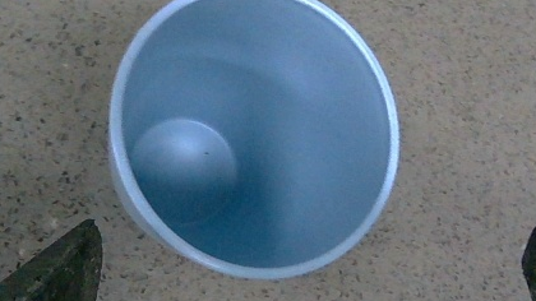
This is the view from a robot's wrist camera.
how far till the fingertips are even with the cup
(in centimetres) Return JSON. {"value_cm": 10.4}
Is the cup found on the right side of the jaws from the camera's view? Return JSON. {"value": false}
